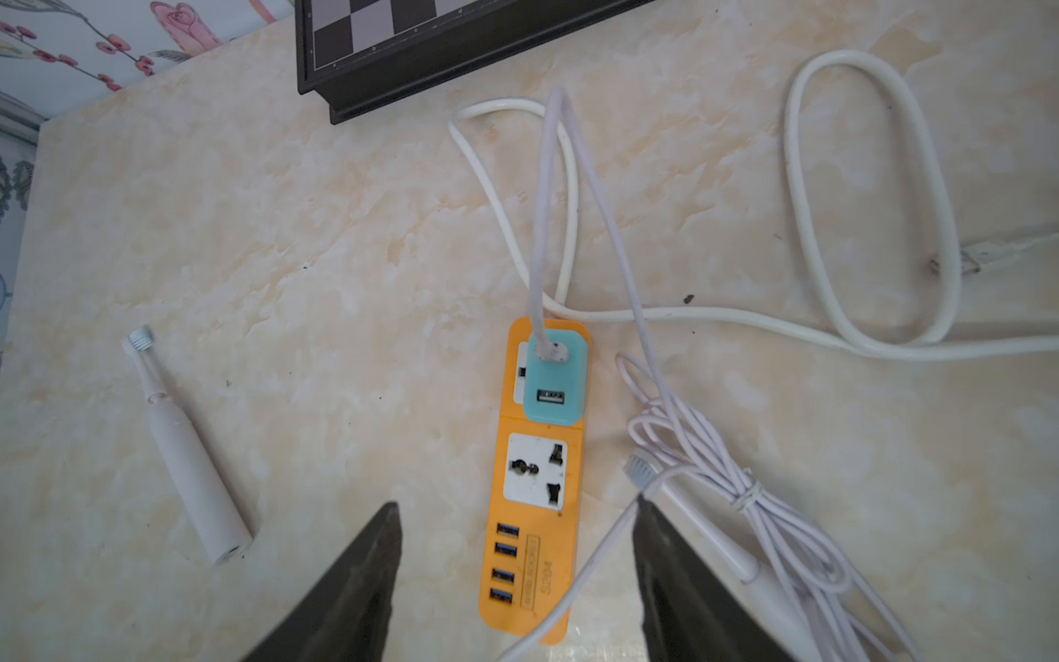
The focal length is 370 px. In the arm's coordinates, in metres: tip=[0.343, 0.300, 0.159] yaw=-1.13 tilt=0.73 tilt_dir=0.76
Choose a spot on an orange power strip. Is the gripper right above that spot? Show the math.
Orange power strip: pixel (535, 486)
Where the gripper would land: (575, 464)
Offset right in the image ≈ -0.022 m
Offset up in the image ≈ -0.011 m
Image right, in the arm's axes = (cos(yaw), sin(yaw)) = (cos(-1.13), sin(-1.13)) = (0.427, -0.904)
Image up, in the arm's axes = (-sin(yaw), cos(yaw)) = (0.904, 0.427)
Move = offset right * image right + offset up * image up = -0.022 * (0.427, -0.904) + (-0.011) * (0.904, 0.427) = (-0.019, 0.015) m
Goal = tip + move = (0.343, 0.300) + (-0.019, 0.015) = (0.324, 0.315) m
Length of the move = sqrt((-0.019)^2 + 0.015^2) = 0.024 m
Lined up (within 0.02 m)? 0.024 >= 0.02, so no
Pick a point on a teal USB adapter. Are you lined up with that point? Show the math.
Teal USB adapter: pixel (555, 379)
Where the gripper would land: (575, 464)
Offset right in the image ≈ -0.002 m
Offset up in the image ≈ 0.041 m
Image right, in the arm's axes = (cos(yaw), sin(yaw)) = (cos(-1.13), sin(-1.13)) = (0.427, -0.904)
Image up, in the arm's axes = (-sin(yaw), cos(yaw)) = (0.904, 0.427)
Move = offset right * image right + offset up * image up = -0.002 * (0.427, -0.904) + 0.041 * (0.904, 0.427) = (0.036, 0.019) m
Goal = tip + move = (0.343, 0.300) + (0.036, 0.019) = (0.379, 0.319) m
Length of the move = sqrt(0.036^2 + 0.019^2) = 0.041 m
Lined up (within 0.02 m)? 0.041 >= 0.02, so no
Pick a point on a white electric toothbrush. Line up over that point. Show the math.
White electric toothbrush: pixel (188, 463)
Where the gripper would land: (575, 464)
Offset right in the image ≈ -0.289 m
Offset up in the image ≈ -0.012 m
Image right, in the arm's axes = (cos(yaw), sin(yaw)) = (cos(-1.13), sin(-1.13)) = (0.427, -0.904)
Image up, in the arm's axes = (-sin(yaw), cos(yaw)) = (0.904, 0.427)
Move = offset right * image right + offset up * image up = -0.289 * (0.427, -0.904) + (-0.012) * (0.904, 0.427) = (-0.134, 0.256) m
Goal = tip + move = (0.343, 0.300) + (-0.134, 0.256) = (0.209, 0.556) m
Length of the move = sqrt((-0.134)^2 + 0.256^2) = 0.289 m
Lined up to begin with (within 0.02 m)? 0.289 >= 0.02, so no
